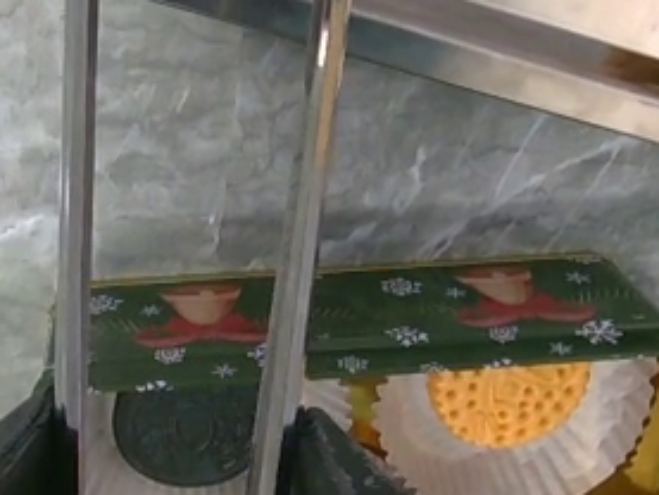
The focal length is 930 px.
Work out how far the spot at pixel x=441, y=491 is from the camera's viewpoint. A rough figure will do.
around 274 millimeters

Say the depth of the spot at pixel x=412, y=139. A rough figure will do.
around 256 millimeters

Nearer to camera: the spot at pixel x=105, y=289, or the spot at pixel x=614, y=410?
the spot at pixel x=105, y=289

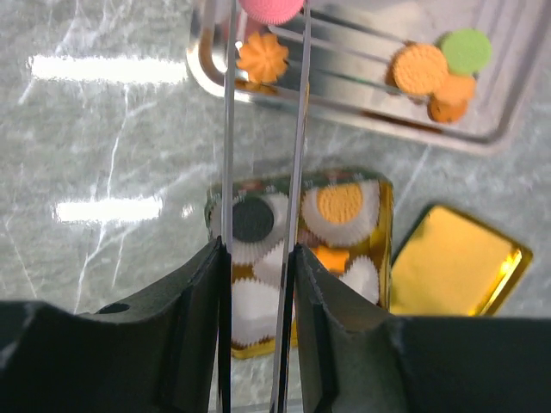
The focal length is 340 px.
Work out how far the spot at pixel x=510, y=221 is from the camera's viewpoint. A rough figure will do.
around 412 millimeters

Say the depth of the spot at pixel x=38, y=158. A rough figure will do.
around 291 millimeters

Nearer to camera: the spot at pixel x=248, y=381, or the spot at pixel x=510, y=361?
the spot at pixel x=510, y=361

